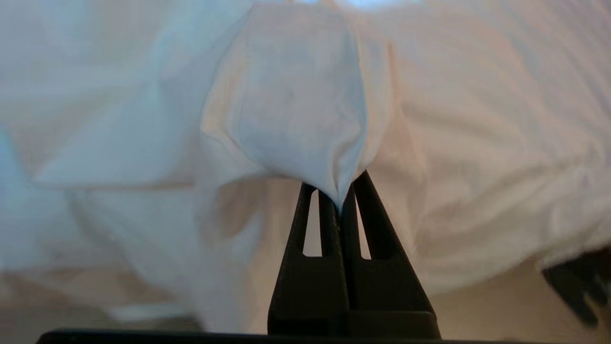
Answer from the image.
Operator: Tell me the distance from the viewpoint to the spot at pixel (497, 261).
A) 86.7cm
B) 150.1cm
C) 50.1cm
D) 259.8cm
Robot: C)
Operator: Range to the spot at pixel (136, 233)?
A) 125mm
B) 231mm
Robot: B)
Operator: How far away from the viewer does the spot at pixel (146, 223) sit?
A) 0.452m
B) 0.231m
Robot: B)
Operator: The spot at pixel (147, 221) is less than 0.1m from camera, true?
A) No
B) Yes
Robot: A)
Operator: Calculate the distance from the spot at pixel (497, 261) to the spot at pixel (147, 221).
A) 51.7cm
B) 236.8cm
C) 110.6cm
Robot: A)
